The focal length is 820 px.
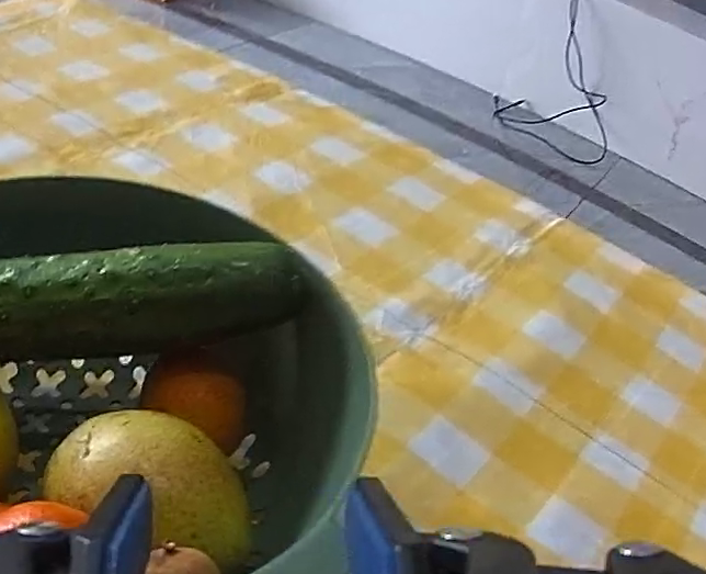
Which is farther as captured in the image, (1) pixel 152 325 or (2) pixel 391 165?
(2) pixel 391 165

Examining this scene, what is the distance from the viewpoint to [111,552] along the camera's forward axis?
10.1 cm

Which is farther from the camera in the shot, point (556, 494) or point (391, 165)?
point (391, 165)

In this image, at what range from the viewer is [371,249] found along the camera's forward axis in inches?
18.14

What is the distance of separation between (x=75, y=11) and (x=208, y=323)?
1.663 feet

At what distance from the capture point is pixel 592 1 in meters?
1.551

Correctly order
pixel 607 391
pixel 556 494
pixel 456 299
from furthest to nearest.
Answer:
pixel 456 299, pixel 607 391, pixel 556 494

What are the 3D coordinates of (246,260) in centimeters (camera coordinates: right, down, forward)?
(-3.7, -0.9, 28.2)

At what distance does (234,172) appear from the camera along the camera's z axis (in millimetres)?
496

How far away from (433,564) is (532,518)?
24.7 centimetres

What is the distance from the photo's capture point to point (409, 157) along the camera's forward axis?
557 millimetres

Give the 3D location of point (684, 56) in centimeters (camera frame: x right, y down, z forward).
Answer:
(66.6, -45.1, 149.9)

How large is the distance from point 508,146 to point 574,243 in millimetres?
1098

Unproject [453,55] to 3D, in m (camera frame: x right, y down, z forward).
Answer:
(0.227, -0.505, 1.756)

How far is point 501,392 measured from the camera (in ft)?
1.272

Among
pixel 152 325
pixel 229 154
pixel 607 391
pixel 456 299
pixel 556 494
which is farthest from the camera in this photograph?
pixel 229 154

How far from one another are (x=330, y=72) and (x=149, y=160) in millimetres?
1247

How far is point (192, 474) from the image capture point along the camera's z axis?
9.35 inches

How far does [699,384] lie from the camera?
1.404 feet

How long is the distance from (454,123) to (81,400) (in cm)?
138.3

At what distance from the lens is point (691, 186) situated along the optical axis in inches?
62.62

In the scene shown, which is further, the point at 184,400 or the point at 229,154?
the point at 229,154

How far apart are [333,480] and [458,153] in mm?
1316
